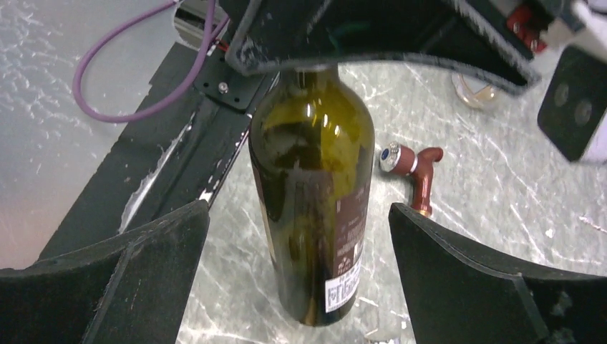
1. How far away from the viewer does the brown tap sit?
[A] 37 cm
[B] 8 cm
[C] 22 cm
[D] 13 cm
A
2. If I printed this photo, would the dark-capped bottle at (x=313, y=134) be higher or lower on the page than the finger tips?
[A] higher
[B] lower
A
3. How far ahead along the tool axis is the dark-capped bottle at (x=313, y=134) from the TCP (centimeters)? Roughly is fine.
3 cm.
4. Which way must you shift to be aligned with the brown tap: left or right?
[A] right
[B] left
A
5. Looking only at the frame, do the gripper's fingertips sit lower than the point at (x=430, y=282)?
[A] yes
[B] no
B
